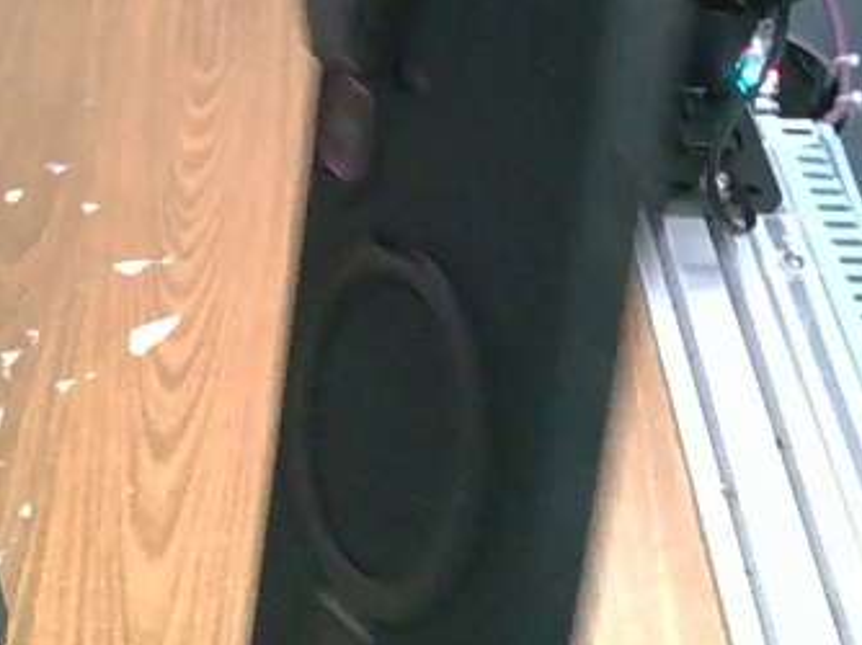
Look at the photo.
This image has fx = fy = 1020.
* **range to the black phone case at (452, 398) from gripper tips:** 0.037 metres
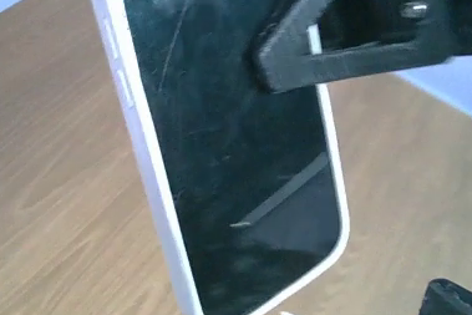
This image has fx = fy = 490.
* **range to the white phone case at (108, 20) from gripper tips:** 0.076 metres
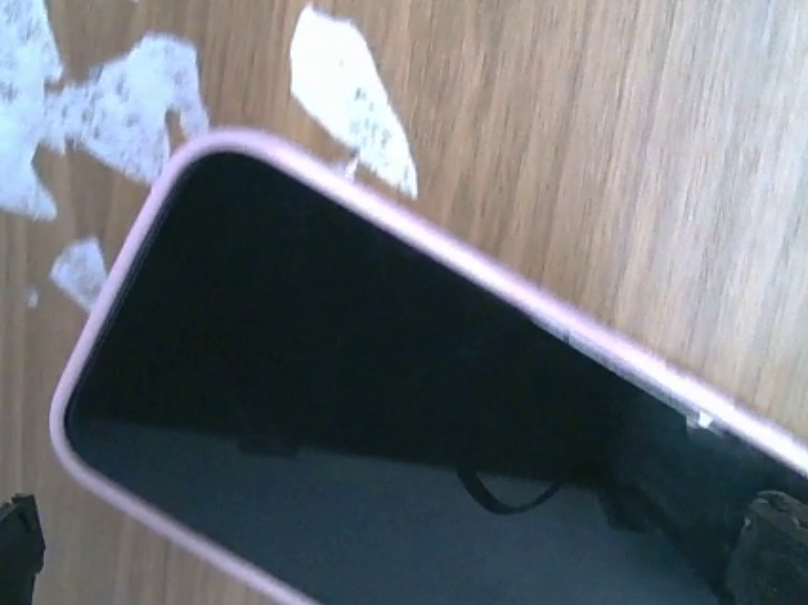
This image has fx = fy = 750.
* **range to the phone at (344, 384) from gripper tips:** 0.049 metres
